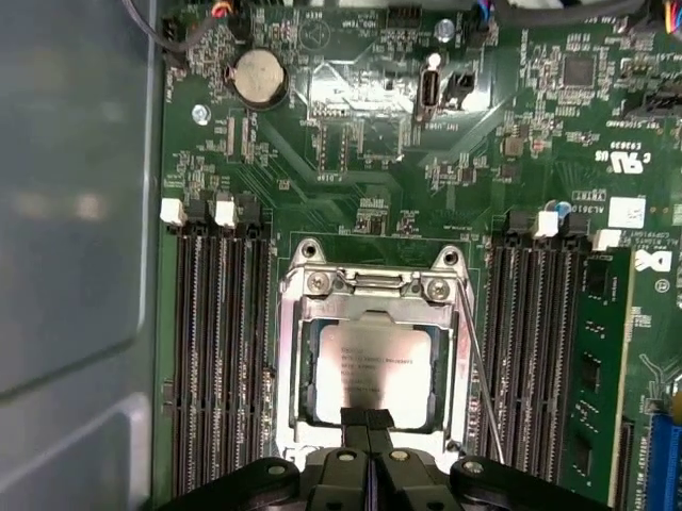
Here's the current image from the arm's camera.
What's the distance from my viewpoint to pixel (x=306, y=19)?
16.5 cm

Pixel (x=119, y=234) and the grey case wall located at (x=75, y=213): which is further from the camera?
pixel (x=119, y=234)

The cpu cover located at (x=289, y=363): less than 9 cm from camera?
no

